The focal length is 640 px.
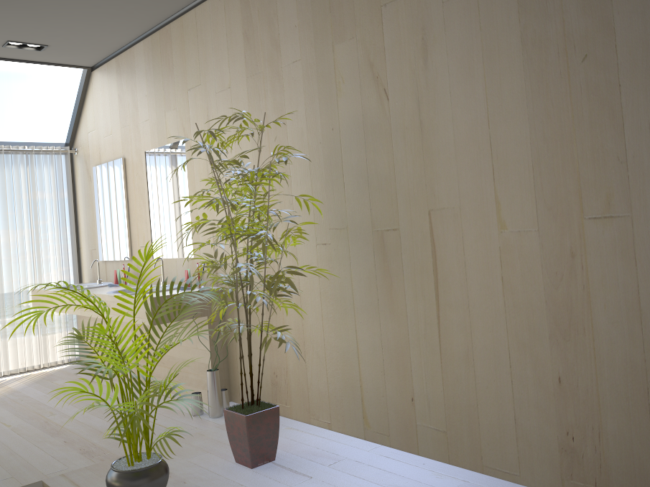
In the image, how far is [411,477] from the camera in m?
2.86

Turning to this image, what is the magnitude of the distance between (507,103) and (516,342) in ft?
3.23

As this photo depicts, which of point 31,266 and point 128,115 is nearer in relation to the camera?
point 128,115

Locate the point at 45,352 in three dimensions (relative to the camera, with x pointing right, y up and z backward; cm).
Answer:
(-260, -101, -595)

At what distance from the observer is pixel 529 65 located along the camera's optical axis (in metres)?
2.50

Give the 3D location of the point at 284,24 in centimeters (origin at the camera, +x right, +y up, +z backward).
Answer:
(-24, 127, -362)

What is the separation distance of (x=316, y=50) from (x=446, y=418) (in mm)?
2005

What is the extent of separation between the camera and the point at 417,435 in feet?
10.2

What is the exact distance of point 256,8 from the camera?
12.5 feet

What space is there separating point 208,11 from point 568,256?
2.94 m

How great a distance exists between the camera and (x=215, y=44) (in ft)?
13.7

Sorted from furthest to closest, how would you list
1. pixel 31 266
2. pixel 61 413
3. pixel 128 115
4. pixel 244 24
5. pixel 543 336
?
pixel 31 266, pixel 128 115, pixel 61 413, pixel 244 24, pixel 543 336

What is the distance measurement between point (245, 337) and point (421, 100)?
6.65ft

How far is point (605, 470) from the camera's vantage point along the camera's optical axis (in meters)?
2.42

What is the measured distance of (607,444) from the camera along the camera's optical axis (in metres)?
2.40

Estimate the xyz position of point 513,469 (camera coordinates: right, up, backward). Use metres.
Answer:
(0.79, -0.94, -2.72)

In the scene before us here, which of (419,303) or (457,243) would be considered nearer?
(457,243)

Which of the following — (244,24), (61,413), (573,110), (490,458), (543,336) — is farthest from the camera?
(61,413)

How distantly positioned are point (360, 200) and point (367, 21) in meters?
0.90

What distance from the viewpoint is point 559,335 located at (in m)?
2.51

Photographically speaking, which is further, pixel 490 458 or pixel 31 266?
pixel 31 266

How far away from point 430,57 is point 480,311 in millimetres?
1155

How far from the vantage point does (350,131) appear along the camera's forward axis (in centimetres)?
329
